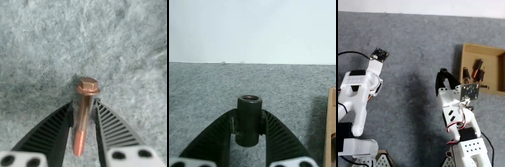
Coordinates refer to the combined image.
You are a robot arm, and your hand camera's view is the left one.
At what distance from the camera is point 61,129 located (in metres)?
0.101

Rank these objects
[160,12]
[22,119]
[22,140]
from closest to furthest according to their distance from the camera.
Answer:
[22,140], [160,12], [22,119]

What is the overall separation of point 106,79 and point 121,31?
3.9cm

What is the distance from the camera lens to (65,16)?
0.126 m

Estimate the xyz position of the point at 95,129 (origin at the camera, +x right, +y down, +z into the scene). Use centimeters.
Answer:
(1.0, 4.1, 14.0)

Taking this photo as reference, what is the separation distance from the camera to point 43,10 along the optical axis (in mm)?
127

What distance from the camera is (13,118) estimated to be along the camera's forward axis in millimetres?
152

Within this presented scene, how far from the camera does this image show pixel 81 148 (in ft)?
0.464

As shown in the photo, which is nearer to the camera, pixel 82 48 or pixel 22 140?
pixel 22 140

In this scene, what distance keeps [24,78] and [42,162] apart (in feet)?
0.290

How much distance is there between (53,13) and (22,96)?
0.078 m

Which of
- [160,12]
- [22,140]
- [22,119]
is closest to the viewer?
[22,140]

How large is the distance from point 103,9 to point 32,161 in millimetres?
112

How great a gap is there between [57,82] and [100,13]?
6.6cm

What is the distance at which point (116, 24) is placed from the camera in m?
0.122

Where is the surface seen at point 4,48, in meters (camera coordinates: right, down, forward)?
(-0.069, -0.031, 0.138)

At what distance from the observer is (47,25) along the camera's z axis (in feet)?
0.424

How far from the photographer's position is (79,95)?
138mm

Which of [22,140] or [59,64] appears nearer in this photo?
[22,140]

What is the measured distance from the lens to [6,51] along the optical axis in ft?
0.455

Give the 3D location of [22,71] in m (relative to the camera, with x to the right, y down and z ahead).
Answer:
(-0.054, -0.010, 0.140)
